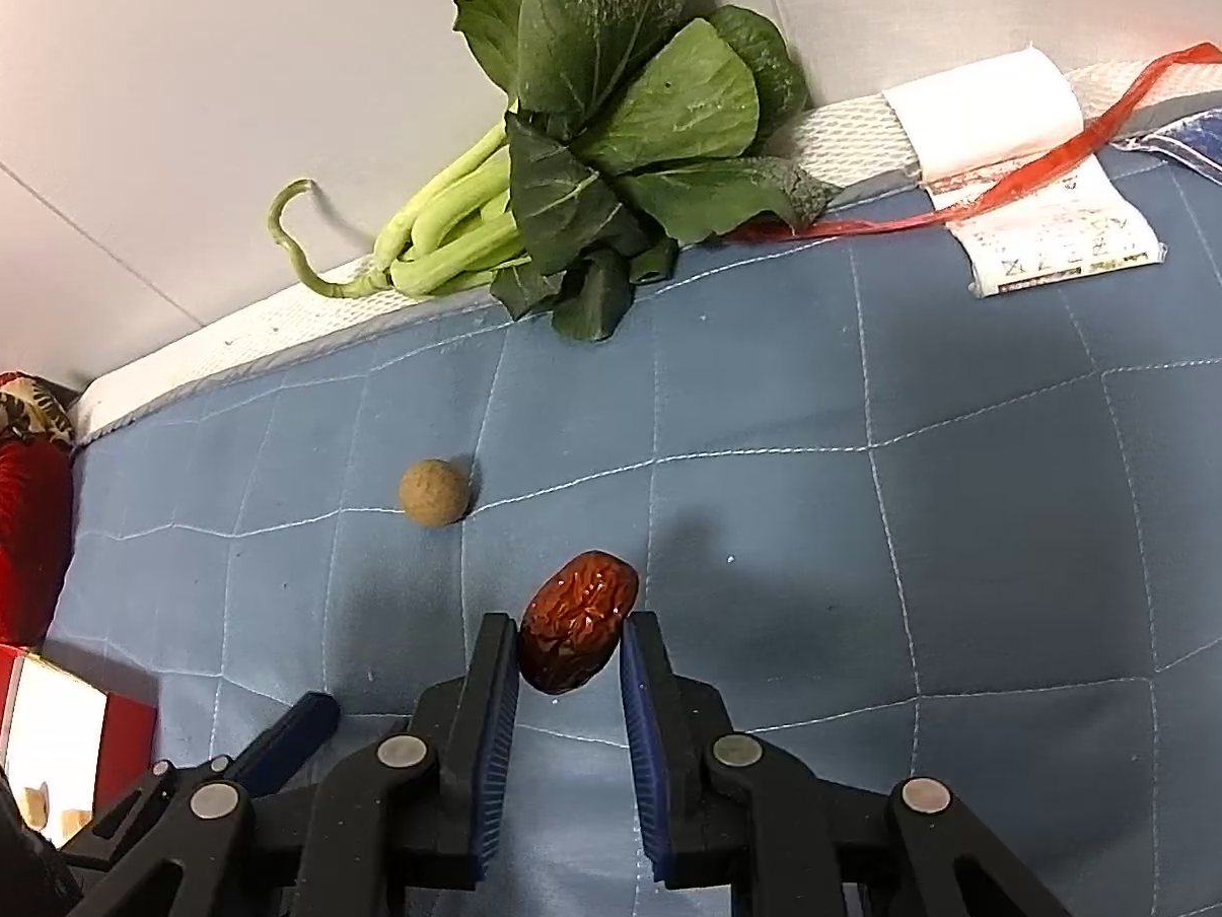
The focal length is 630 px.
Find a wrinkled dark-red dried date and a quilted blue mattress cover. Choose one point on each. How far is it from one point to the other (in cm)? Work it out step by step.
Wrinkled dark-red dried date: at (578, 634), depth ≈ 12.0 cm
Quilted blue mattress cover: at (1053, 536), depth ≈ 11.6 cm
Gap across the image ≈ 11.6 cm
Depth gap = 12.0 - 11.6 = 0.4 cm
Total distance = sqrt(gap across the image^2 + depth gap^2) = sqrt(11.6^2 + 0.4^2) = 11.6 cm
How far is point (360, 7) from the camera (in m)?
0.182
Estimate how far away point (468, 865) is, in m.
0.064
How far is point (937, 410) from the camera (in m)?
0.143
